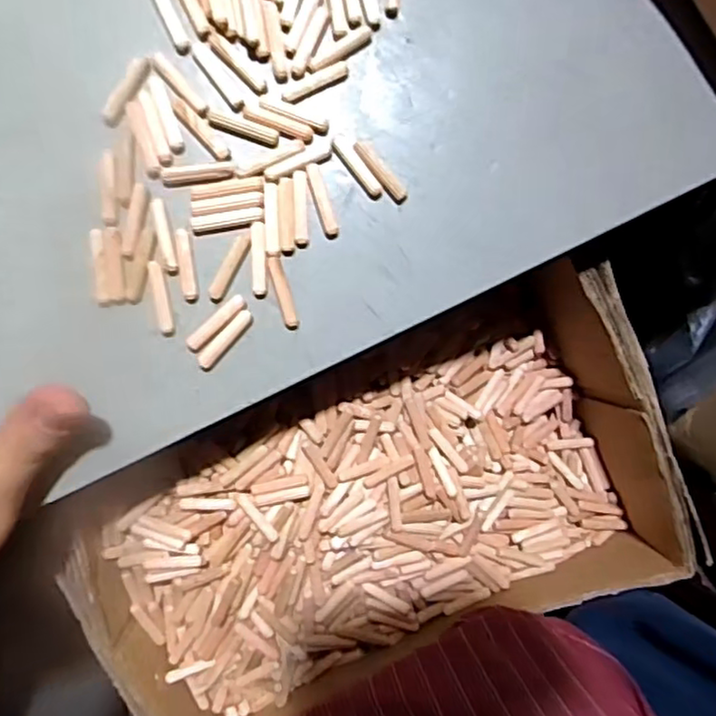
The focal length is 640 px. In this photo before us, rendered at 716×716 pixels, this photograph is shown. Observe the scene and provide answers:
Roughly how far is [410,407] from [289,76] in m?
0.174

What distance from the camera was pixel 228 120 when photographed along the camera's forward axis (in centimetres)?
26.5

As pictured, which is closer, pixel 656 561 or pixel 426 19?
pixel 426 19

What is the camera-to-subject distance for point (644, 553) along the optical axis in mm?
360

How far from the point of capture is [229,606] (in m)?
0.342

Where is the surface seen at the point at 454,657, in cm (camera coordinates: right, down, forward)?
(4.0, 12.6, 27.0)

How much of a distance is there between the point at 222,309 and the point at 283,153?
0.228ft

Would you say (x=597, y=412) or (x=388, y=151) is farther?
(x=597, y=412)

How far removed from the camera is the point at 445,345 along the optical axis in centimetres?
36.0

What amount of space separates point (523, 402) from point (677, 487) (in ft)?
0.312

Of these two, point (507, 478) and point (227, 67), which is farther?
point (507, 478)

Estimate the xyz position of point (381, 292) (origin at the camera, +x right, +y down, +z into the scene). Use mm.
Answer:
(10, -28, 273)

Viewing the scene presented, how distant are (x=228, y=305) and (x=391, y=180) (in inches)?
3.37

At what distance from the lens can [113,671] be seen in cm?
33.1

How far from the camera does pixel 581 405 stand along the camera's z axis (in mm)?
400

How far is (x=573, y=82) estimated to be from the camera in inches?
10.99

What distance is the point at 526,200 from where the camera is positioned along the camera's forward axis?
0.283 metres

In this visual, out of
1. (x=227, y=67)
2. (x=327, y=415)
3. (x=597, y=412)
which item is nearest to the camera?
(x=227, y=67)

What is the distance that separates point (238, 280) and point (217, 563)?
0.524ft

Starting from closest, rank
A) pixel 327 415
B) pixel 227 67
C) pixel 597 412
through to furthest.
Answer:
pixel 227 67, pixel 327 415, pixel 597 412

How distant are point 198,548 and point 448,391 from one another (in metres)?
0.160

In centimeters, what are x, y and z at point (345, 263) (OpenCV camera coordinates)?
(-0.5, -4.0, 27.4)

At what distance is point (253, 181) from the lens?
26.7cm
